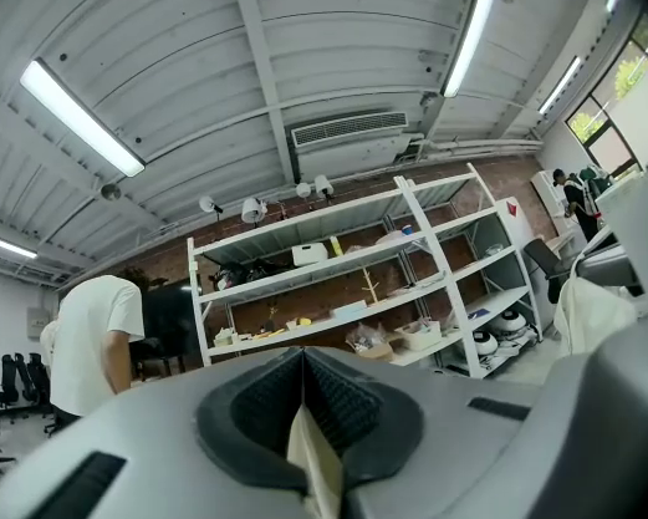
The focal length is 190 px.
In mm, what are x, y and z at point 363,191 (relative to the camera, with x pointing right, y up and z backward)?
(517, 868, -2312)

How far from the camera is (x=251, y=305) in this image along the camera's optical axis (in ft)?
6.185

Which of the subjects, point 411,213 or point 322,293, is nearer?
point 322,293

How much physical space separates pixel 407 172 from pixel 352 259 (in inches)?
71.74

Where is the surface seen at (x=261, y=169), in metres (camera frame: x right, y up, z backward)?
(-0.733, 1.091, -2.053)

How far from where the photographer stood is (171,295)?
4.717 ft

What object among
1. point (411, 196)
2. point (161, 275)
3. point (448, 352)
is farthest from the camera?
point (161, 275)

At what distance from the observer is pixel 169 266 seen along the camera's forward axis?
196.1 cm

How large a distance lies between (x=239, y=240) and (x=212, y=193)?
3.953 ft

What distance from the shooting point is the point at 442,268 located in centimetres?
138.5

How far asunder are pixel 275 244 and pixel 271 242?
0.275 ft

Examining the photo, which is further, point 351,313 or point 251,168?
point 251,168

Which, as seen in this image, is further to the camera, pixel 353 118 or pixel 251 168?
pixel 251 168

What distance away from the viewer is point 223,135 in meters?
1.432

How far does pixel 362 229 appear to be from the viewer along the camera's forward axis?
84.88 inches

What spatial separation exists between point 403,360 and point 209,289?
204.5 cm

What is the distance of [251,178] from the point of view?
2123 mm

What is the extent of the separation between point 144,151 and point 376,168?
2.604m

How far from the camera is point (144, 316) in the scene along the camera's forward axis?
4.486ft

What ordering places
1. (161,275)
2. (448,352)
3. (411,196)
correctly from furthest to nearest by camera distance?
(161,275) > (448,352) > (411,196)

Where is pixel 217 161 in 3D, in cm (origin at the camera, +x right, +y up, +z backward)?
(-112.7, 106.9, -167.8)

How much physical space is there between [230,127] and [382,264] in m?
2.083

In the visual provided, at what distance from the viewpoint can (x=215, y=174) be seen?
183.9 centimetres
